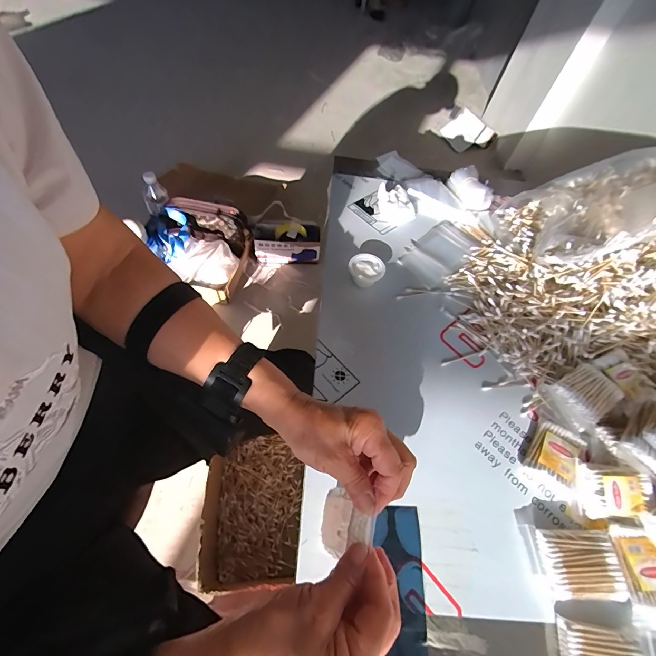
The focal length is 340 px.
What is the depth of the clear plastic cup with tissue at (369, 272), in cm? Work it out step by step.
Opposite edges: (348, 268), (385, 268)
Real size ≈ 5.9 cm
Size in pixels = 385 - 348 = 37 px
Distance = focal length × real size / size in pixels = 340 × 5.9 / 37 = 54.2 cm
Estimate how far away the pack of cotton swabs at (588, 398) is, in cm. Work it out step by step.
Opposite edges: (545, 385), (588, 430)
Real size ≈ 7.8 cm
Size in pixels = √((588 - 545)² + (430 - 385)²) = 62 px
Distance = focal length × real size / size in pixels = 340 × 7.8 / 62 = 42.8 cm
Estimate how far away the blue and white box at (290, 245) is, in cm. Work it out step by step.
Opposite edges: (253, 243), (320, 241)
Real size ≈ 22.3 cm
Size in pixels = √((320 - 253)² + (243 - 241)²) = 67 px
Distance = focal length × real size / size in pixels = 340 × 22.3 / 67 = 113.2 cm
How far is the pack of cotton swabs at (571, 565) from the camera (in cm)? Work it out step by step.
Opposite edges: (526, 529), (628, 599)
Real size ≈ 12.5 cm
Size in pixels = √((628 - 526)² + (599 - 529)²) = 124 px
Distance = focal length × real size / size in pixels = 340 × 12.5 / 124 = 34.3 cm
